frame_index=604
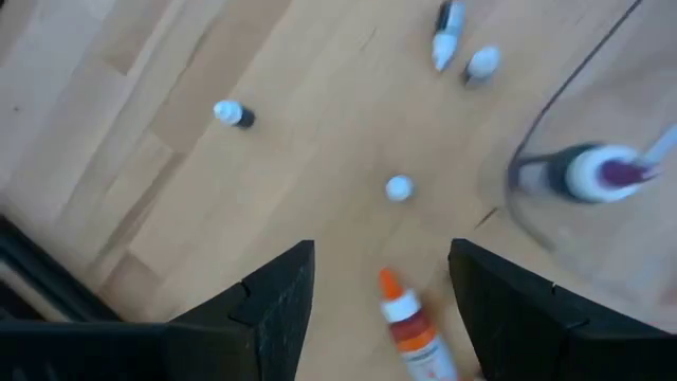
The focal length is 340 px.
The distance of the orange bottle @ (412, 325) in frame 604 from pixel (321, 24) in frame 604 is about 253 millimeters.
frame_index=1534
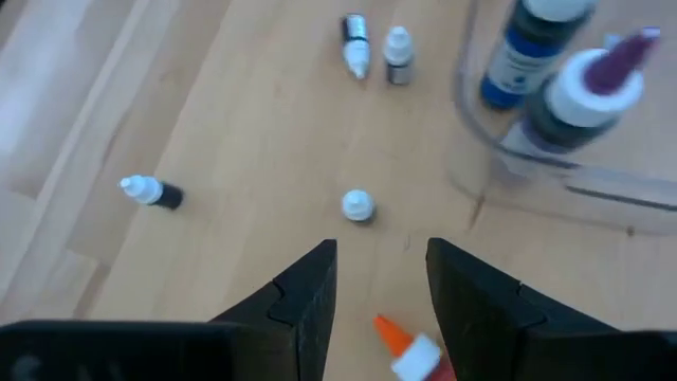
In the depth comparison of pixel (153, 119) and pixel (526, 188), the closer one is pixel (526, 188).
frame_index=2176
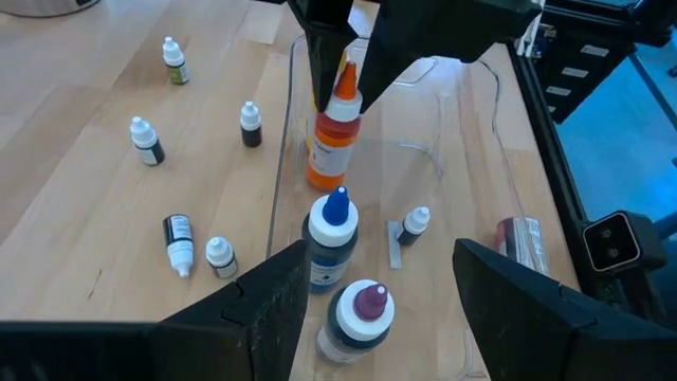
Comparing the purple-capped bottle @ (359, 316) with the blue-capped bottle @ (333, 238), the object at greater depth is the blue-capped bottle.
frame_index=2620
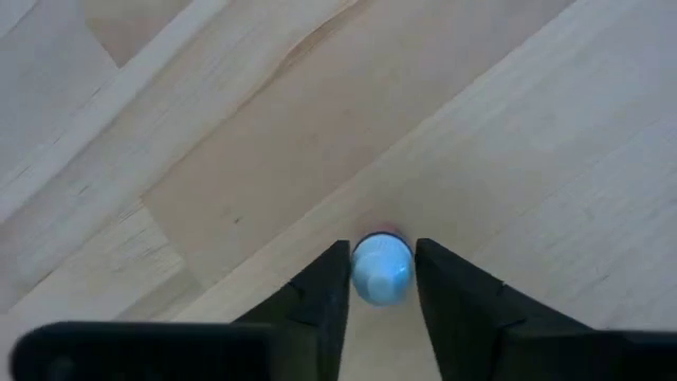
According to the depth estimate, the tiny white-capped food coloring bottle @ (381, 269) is 86 millimeters from the camera.
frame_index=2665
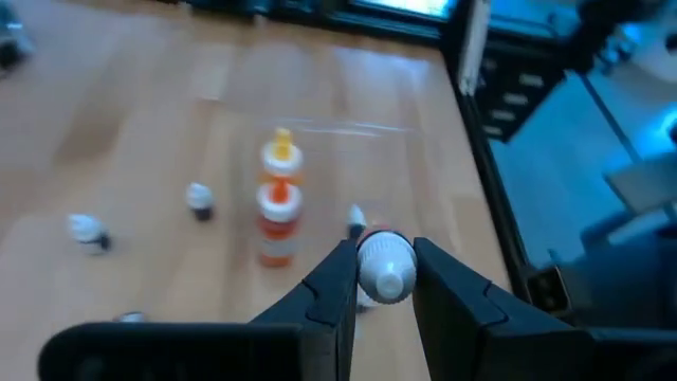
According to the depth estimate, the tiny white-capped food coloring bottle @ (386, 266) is 86 millimeters from the camera.
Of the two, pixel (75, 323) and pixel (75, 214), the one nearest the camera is pixel (75, 323).
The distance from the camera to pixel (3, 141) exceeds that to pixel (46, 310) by 70 millimeters.
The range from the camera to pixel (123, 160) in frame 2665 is 347 millimeters.
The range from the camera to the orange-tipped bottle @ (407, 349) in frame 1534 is 187 millimeters.
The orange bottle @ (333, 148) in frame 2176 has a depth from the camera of 264 millimeters.
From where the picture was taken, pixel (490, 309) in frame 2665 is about 62 millimeters away.
